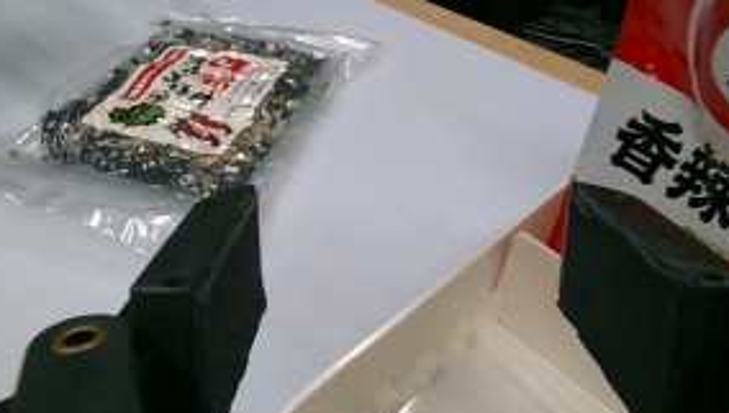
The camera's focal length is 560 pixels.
Taking depth into account, the point at [702, 52] and the point at [358, 180] are 20 cm apart.
Subtracting the depth of the point at [296, 286] from that of the point at [358, 180] gives 6 cm.
The point at [702, 52] has a depth from the camera of 19 cm.
From the camera's viewpoint, the closer of the point at [704, 19] and the point at [494, 219] is the point at [704, 19].
Of the point at [499, 293] and the point at [183, 67], the one sitting further away is the point at [183, 67].
